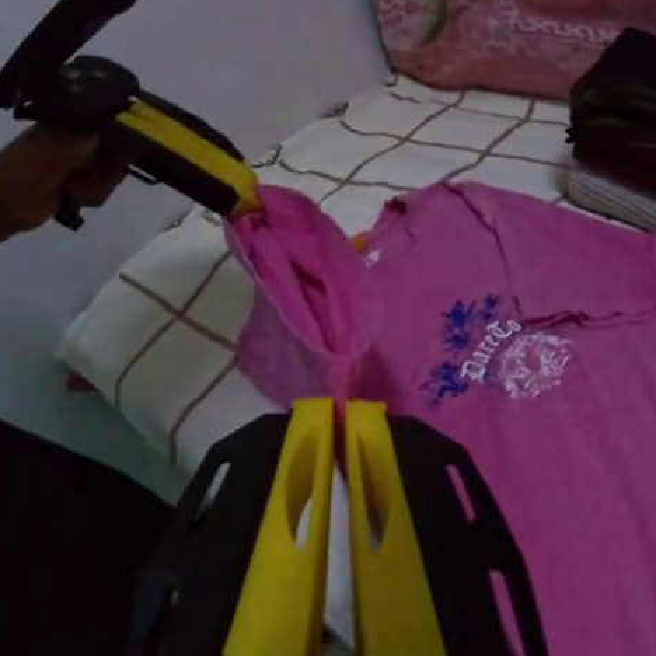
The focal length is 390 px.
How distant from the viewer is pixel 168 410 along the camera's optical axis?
2.044 feet

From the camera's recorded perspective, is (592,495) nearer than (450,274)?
Yes

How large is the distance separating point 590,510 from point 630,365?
0.202 m

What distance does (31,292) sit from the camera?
752 millimetres

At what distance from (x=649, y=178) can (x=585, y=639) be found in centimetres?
68.4

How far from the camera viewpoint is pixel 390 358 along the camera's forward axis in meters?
0.522

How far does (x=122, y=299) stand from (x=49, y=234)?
220mm

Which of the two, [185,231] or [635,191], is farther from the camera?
[185,231]

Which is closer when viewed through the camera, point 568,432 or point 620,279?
point 568,432

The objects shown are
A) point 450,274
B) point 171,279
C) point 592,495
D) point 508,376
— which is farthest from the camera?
point 171,279

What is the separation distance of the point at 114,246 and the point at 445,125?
0.861m

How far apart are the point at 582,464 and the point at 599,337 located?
0.602 ft

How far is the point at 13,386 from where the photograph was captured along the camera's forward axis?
2.561 feet

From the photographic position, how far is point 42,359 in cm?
81.4

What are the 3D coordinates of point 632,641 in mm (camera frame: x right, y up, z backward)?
(300, -270, -219)

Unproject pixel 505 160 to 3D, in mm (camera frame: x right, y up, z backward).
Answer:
(377, 396, -821)

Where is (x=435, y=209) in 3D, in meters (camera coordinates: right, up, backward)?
(0.187, 0.221, -0.706)

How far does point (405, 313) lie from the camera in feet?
1.865

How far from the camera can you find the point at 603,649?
224mm

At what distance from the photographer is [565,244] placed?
564 millimetres

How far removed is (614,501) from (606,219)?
20.55 inches

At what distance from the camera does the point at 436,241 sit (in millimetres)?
651

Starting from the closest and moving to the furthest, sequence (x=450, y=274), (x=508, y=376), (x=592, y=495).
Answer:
1. (x=592, y=495)
2. (x=508, y=376)
3. (x=450, y=274)
